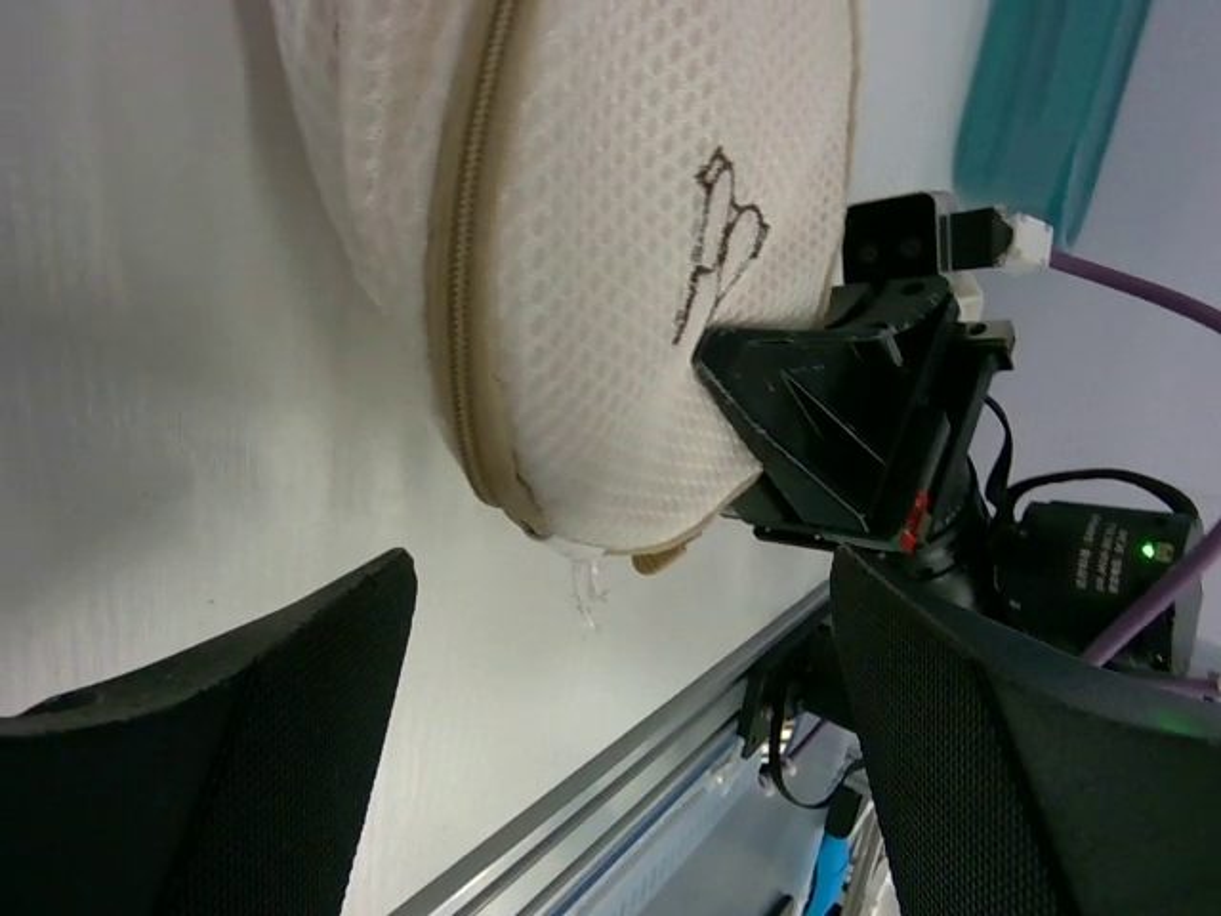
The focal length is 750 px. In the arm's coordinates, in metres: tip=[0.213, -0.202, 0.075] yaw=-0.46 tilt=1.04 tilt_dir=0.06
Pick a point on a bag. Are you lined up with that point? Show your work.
Bag: pixel (565, 186)
Where the gripper would land, going straight down: (539, 528)
Offset right in the picture ≈ 0.002 m
Offset up in the picture ≈ 0.069 m
Picture right, in the arm's axes = (cos(yaw), sin(yaw)) = (cos(-0.46), sin(-0.46)) = (0.896, -0.444)
Picture up, in the arm's axes = (-sin(yaw), cos(yaw)) = (0.444, 0.896)
Move = offset right × picture right + offset up × picture up = 0.002 × (0.896, -0.444) + 0.069 × (0.444, 0.896) = (0.032, 0.061) m
Target = tip + move = (0.213, -0.202) + (0.032, 0.061) = (0.245, -0.141) m
Distance to move = √(0.032² + 0.061²) = 0.069 m
Lined up (within 0.02 m)? 0.069 ≥ 0.02, so no
